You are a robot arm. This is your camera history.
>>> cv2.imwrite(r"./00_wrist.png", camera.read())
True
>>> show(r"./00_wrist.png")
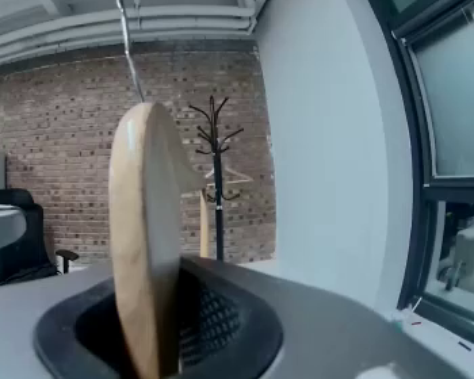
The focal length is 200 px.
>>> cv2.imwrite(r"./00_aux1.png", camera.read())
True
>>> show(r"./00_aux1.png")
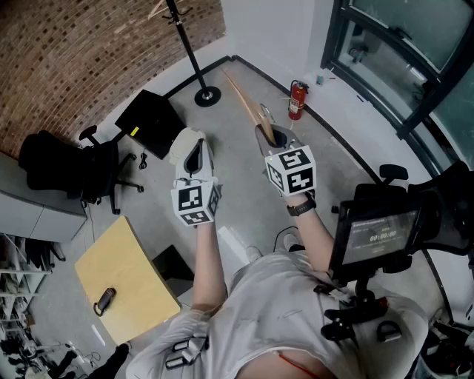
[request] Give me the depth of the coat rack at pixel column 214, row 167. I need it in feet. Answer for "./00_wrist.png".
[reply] about 4ft
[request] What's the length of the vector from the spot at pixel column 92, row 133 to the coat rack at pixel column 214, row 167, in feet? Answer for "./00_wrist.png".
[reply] about 4ft
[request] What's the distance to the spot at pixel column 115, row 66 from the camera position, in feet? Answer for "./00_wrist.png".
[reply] about 5ft
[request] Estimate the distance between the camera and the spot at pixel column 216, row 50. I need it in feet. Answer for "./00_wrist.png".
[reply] about 6ft
